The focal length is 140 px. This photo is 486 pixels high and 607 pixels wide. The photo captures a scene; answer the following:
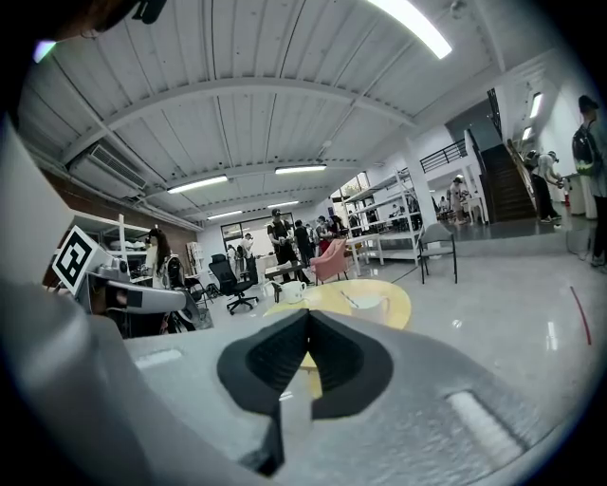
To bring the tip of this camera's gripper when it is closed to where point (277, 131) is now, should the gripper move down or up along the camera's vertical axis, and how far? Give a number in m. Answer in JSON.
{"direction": "up", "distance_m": 1.941}

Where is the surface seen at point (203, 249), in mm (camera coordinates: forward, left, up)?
(4950, 4058, -362)

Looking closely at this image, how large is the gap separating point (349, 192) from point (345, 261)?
4236 millimetres

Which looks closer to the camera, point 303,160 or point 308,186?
point 303,160

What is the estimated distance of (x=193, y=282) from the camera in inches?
100.09

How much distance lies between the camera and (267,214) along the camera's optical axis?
5.326m

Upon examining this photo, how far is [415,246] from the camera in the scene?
95.39 inches

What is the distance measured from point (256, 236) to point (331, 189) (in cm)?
324.7

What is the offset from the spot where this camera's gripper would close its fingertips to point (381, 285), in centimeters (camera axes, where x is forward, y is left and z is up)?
(51.6, -36.5, -16.3)

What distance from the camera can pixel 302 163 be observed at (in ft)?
10.906

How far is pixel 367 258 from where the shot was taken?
359.7 centimetres

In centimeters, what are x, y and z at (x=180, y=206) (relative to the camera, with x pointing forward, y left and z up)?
(365.2, 400.2, 106.7)

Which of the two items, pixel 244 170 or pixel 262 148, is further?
pixel 244 170

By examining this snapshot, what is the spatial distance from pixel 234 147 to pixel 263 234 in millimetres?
3302

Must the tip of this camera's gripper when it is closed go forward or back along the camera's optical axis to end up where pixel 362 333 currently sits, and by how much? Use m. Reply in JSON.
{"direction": "back", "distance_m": 0.048}

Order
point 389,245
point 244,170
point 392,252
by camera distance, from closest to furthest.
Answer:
point 244,170 → point 392,252 → point 389,245

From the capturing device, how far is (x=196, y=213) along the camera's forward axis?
4215mm

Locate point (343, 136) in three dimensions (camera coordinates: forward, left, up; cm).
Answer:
(262.4, -79.3, 221.0)

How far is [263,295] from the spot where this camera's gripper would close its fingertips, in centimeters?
345.3

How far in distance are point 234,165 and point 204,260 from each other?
406.7 cm

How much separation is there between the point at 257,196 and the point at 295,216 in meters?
1.579

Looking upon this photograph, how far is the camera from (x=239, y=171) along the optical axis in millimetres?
2816

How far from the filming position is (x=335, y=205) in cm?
549.5

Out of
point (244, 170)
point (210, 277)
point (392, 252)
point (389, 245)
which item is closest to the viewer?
point (244, 170)

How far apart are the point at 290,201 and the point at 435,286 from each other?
4686 millimetres

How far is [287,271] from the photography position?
2122 mm

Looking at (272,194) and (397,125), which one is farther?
(272,194)
